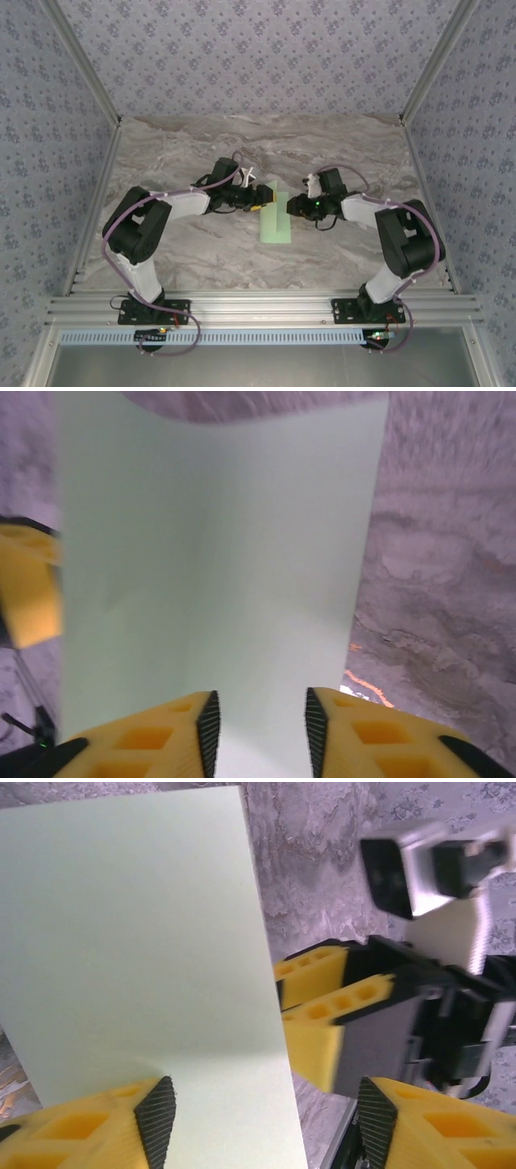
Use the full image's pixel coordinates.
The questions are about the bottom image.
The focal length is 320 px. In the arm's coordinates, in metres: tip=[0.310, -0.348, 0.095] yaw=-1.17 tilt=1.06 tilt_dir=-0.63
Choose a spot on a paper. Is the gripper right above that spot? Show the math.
Paper: pixel (129, 943)
Spot straight below the gripper: (232, 1087)
Offset right in the picture ≈ -0.031 m
Offset up in the picture ≈ 0.042 m
Picture right, in the arm's axes = (cos(yaw), sin(yaw)) = (cos(-1.17), sin(-1.17)) = (0.390, -0.921)
Picture up, in the arm's axes = (-sin(yaw), cos(yaw)) = (0.921, 0.390)
Move = offset right × picture right + offset up × picture up = -0.031 × (0.390, -0.921) + 0.042 × (0.921, 0.390) = (0.027, 0.045) m
Target = tip + move = (0.310, -0.348) + (0.027, 0.045) = (0.337, -0.303) m
Length of the move = √(0.027² + 0.045²) = 0.052 m
Lined up (within 0.02 m)? 0.052 ≥ 0.02, so no
